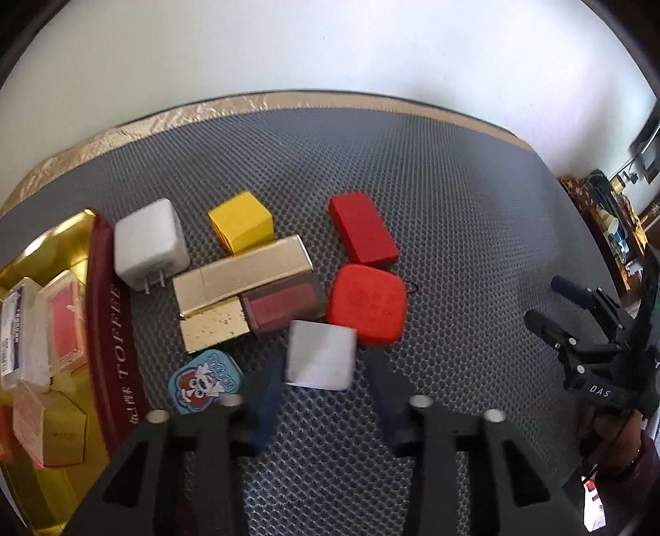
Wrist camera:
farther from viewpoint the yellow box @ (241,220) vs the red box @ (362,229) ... red box
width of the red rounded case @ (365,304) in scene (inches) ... 1.8
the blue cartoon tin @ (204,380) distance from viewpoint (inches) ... 4.3
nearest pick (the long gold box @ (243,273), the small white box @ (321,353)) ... small white box
